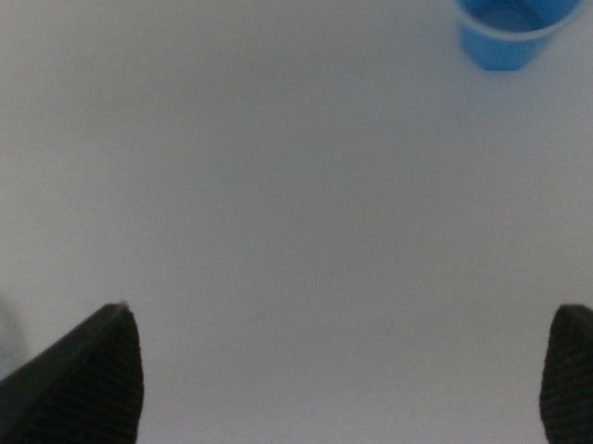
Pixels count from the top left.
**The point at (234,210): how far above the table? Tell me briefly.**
It's 0.0 cm up.

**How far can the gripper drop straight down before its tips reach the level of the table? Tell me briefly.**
The drop is 25.4 cm.

